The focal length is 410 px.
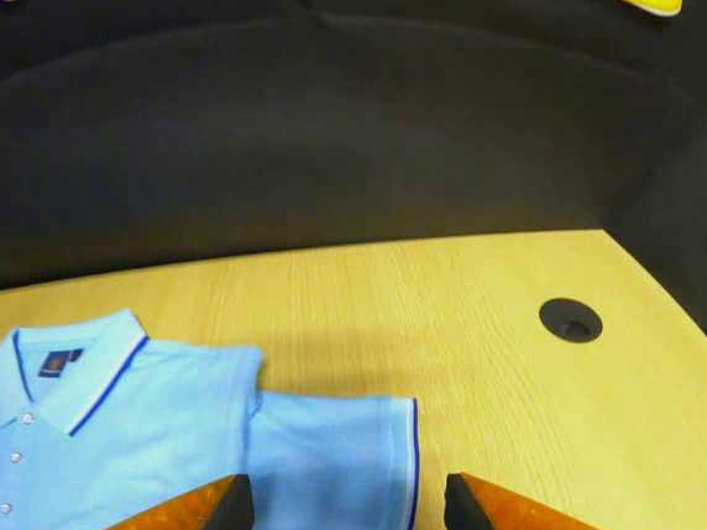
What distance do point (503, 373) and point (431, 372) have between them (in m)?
0.048

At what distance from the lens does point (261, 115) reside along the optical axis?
269 mm

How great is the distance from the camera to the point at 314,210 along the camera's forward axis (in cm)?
34.6

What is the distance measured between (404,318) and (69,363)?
0.919 ft

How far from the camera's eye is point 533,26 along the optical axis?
0.731 feet

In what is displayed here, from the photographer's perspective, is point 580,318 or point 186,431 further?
point 580,318

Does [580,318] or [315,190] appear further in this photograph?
[315,190]

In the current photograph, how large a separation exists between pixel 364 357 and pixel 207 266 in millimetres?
198

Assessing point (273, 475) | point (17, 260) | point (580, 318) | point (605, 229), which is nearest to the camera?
point (273, 475)

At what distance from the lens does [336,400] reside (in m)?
0.224

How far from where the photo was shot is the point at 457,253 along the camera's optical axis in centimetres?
35.8

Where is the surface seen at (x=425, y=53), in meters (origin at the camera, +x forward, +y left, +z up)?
(0.243, -0.051, 0.173)

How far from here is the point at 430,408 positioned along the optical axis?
21.5cm

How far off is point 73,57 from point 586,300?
456 millimetres

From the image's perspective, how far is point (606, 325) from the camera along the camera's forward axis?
0.863 feet

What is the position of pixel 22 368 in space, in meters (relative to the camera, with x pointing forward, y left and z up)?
(0.248, 0.295, -0.094)

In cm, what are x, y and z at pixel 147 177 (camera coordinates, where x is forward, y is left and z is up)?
(29.0, 16.9, 8.7)

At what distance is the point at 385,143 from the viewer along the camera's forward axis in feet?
0.987

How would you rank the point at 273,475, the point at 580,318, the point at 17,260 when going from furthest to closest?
the point at 17,260 > the point at 580,318 > the point at 273,475

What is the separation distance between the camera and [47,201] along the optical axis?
0.279 m

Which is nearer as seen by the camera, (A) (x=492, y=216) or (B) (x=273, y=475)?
(B) (x=273, y=475)

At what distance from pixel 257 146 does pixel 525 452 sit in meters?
0.299

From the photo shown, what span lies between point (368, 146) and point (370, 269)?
120mm
